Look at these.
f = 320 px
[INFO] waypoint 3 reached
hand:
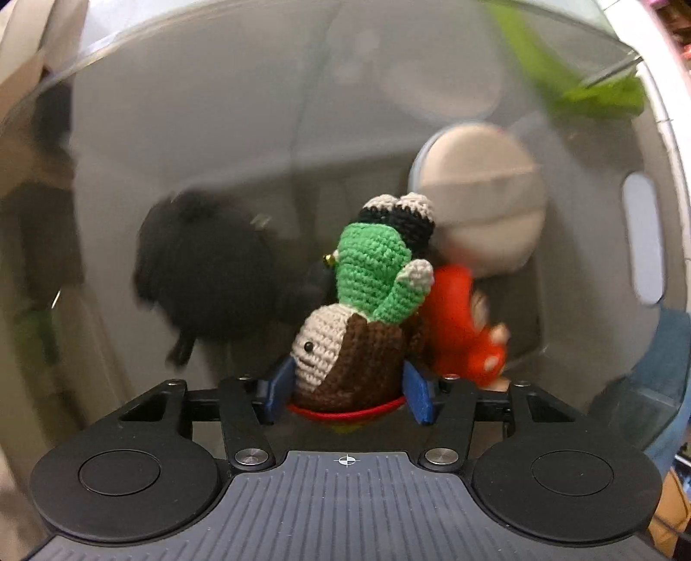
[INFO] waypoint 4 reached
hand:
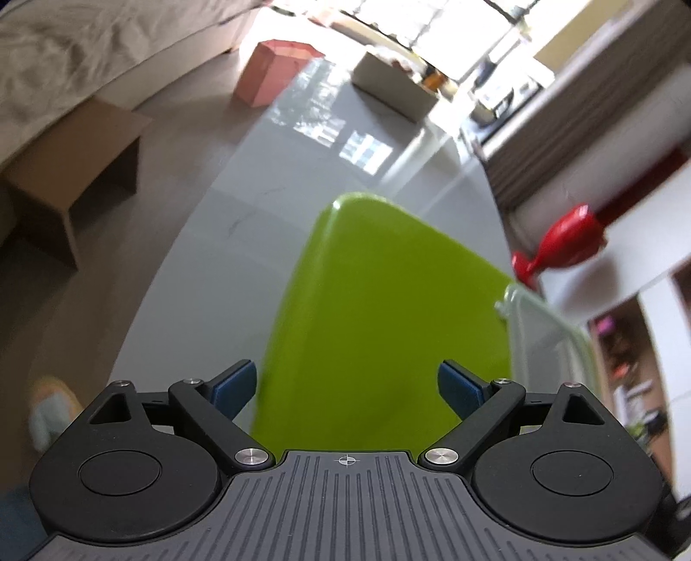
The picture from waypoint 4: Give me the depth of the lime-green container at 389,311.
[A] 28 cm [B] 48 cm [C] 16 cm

[C] 16 cm

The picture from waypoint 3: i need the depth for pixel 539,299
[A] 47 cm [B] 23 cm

[B] 23 cm

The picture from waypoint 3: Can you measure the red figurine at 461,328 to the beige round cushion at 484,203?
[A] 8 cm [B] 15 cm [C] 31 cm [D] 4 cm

[A] 8 cm

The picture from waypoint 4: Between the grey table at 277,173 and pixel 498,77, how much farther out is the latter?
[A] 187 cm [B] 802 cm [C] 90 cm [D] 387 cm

[A] 187 cm

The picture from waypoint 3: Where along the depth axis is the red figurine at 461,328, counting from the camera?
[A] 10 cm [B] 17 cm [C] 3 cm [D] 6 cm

[B] 17 cm

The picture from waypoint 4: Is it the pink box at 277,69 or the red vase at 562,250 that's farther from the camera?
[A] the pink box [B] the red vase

[B] the red vase

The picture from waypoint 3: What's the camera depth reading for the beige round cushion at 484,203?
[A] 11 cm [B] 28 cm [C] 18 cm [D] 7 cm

[C] 18 cm

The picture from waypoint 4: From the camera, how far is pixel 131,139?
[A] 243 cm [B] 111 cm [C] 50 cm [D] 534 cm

[C] 50 cm

